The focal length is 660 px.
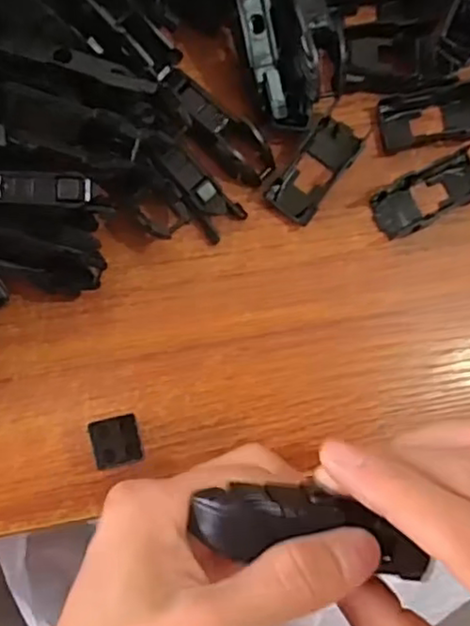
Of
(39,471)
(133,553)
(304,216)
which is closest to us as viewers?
(133,553)

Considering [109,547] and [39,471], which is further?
[39,471]

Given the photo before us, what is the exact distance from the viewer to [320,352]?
292 mm

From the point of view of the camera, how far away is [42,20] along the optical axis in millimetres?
258

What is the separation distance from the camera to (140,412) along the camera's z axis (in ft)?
0.909

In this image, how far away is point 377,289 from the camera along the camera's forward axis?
30.2 cm

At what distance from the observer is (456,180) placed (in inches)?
12.35

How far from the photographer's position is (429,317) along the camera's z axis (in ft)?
0.994

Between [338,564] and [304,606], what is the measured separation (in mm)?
17

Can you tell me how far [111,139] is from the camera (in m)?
0.252

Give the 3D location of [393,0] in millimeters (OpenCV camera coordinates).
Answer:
(73, -144, 322)

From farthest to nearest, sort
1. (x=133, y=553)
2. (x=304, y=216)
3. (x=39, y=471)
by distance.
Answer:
(x=304, y=216), (x=39, y=471), (x=133, y=553)

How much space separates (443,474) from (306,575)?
45mm

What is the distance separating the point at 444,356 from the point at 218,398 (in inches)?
4.06

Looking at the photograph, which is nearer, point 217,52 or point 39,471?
point 39,471

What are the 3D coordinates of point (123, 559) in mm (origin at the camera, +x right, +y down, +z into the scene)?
(-31, 69, 179)

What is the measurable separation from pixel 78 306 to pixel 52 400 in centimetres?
4.2

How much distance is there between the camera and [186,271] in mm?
291

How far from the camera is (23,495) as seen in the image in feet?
0.869

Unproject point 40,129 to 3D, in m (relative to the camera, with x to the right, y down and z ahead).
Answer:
(-0.074, -0.069, 0.255)

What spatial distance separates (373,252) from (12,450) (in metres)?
0.179

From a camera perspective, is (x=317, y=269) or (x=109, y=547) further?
(x=317, y=269)

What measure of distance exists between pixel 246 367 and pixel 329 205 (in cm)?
8.2
